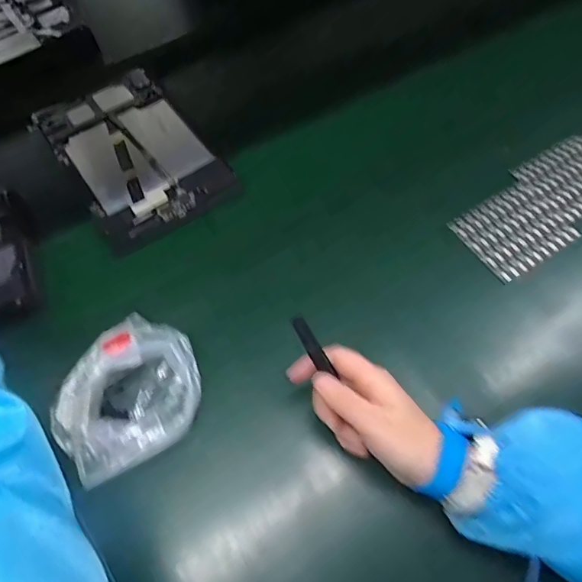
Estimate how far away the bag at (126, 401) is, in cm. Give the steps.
Edges: (53, 438), (193, 354)
Real size ≈ 13.4 cm
Apparent size = √((193 − 53)² + (438 − 354)²) = 163 px
Focal length ≈ 480 px
Depth = focal length × real size ÷ apparent size = 480 × 13.4 ÷ 163 = 39.5 cm
